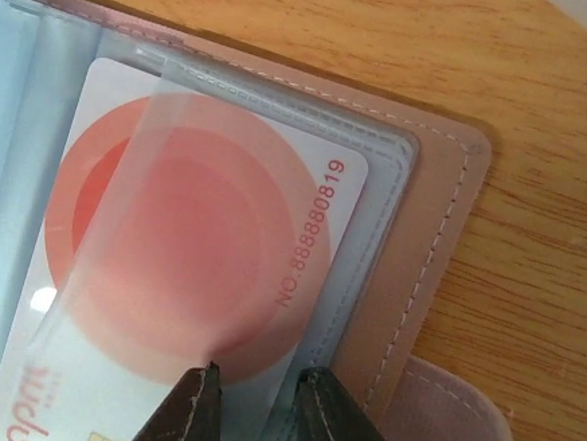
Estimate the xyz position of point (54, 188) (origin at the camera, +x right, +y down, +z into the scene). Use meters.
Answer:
(-0.046, -0.006, 0.098)

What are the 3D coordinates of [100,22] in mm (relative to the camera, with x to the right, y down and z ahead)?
(-38, -39, 99)

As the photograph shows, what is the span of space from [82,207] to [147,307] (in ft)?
0.074

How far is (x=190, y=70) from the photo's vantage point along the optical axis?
0.094 metres

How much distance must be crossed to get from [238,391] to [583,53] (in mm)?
81

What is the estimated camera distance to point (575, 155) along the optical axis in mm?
88

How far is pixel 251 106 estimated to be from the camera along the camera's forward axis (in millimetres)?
92

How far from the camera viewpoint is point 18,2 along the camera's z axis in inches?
3.82

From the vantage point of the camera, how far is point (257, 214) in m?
0.092

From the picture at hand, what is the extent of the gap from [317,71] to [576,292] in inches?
2.27

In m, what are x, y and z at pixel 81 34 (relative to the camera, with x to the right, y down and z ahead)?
(-0.040, -0.035, 0.097)

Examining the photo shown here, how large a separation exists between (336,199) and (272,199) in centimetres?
1.1

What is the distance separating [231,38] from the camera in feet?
0.321

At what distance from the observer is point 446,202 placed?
92 mm

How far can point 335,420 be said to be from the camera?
0.074 metres

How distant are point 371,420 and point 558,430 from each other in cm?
3.1

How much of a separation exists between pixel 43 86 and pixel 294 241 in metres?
0.057

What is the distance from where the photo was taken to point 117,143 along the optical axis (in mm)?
95
